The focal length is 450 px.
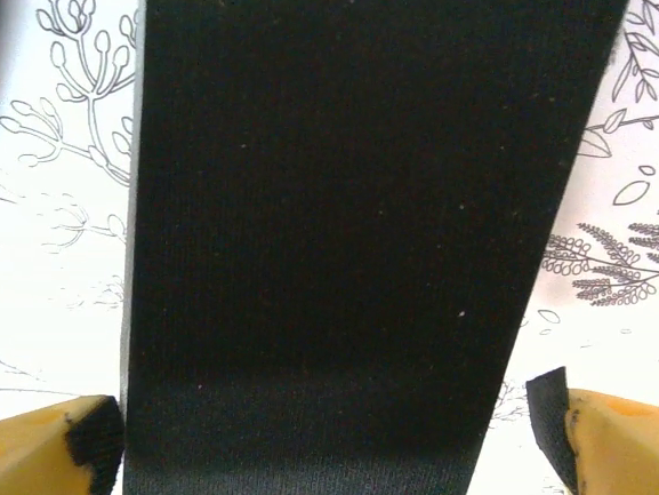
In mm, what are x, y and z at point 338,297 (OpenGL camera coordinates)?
(2, -10, -86)

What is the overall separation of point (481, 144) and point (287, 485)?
0.277 feet

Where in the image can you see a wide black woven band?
(337, 198)

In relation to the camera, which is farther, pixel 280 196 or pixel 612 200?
pixel 612 200

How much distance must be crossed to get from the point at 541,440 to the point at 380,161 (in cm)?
7.1

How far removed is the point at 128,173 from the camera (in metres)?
0.110

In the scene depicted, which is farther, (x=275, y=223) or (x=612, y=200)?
(x=612, y=200)

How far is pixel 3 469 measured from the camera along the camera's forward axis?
63 mm

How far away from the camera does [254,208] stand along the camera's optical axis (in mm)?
79

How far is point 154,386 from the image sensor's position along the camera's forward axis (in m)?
0.089

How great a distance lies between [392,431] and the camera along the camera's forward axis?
0.099 meters

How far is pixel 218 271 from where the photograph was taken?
0.082 m

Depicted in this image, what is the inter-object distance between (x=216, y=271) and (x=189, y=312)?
0.010 m

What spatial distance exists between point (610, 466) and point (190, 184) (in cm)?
8.5

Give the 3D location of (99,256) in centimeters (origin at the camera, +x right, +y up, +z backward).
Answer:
(-6.1, -0.2, -11.7)

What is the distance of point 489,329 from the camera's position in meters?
0.093

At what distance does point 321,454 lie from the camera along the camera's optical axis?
0.326 feet
